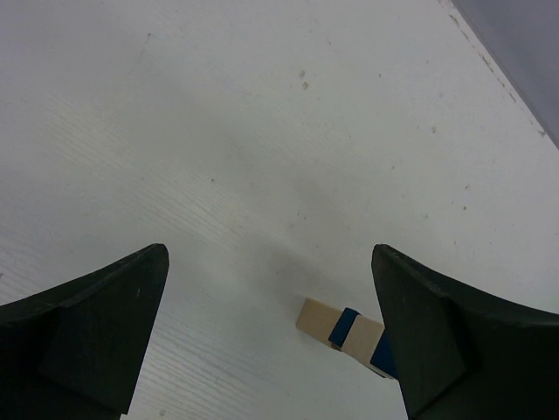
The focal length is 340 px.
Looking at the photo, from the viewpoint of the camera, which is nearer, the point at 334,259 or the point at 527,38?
the point at 334,259

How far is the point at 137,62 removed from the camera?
27.6 centimetres

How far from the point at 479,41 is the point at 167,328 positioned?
0.52m

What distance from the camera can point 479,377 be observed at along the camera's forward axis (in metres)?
0.07

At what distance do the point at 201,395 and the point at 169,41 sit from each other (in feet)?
0.99

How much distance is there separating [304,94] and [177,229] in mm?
181

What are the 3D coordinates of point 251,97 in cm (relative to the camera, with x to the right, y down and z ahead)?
(-3.2, -10.7, 31.7)

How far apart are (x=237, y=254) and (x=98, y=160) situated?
5.30 inches

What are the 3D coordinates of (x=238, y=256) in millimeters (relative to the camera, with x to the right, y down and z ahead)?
(-41, 39, 305)

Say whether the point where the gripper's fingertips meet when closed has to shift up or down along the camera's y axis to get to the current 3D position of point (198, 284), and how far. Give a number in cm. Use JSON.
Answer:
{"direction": "down", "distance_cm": 3.7}

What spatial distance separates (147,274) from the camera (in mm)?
128

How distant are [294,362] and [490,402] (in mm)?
278

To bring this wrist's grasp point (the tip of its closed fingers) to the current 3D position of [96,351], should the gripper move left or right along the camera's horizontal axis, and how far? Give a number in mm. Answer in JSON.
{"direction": "left", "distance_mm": 45}

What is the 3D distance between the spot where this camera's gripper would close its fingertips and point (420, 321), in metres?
0.07

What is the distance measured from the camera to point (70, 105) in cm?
25.5

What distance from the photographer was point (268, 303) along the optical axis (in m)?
0.32

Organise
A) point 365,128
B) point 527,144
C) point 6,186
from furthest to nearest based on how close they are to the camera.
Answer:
point 527,144 > point 365,128 > point 6,186

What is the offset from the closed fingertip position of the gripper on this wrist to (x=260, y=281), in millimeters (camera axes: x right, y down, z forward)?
(-14, 38, 165)

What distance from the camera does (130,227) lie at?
26.8 centimetres

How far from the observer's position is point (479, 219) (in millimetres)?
454

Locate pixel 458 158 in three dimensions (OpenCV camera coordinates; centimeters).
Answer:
(22.4, -7.0, 43.7)

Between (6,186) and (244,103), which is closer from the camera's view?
(6,186)

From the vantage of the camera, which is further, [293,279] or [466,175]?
[466,175]

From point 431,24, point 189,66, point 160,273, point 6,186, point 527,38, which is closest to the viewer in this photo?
point 160,273

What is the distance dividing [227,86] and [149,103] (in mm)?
71

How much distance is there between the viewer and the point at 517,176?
19.49 inches

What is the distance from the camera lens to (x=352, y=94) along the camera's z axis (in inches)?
14.42
